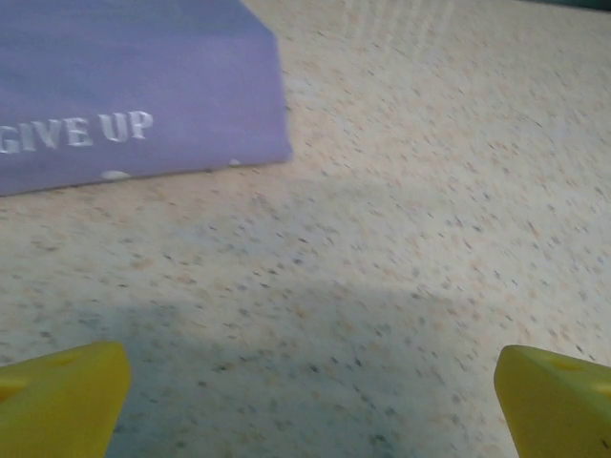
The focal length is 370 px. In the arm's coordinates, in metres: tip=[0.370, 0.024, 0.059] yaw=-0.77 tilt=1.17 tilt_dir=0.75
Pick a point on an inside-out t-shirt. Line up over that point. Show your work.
Inside-out t-shirt: pixel (124, 86)
Going straight down, the gripper lands at: (294, 410)
Gap right in the picture ≈ -0.082 m
Gap up in the picture ≈ 0.114 m
Picture right, in the arm's axes = (cos(yaw), sin(yaw)) = (cos(-0.77), sin(-0.77)) = (0.718, -0.696)
Picture up, in the arm's axes = (-sin(yaw), cos(yaw)) = (0.696, 0.718)
Move = gap right × picture right + gap up × picture up = -0.082 × (0.718, -0.696) + 0.114 × (0.696, 0.718) = (0.020, 0.139) m
New position = tip + move = (0.370, 0.024) + (0.020, 0.139) = (0.390, 0.163) m
Length of the move = √(0.020² + 0.139²) = 0.140 m
Lined up already (within 0.02 m)? 0.140 ≥ 0.02, so no
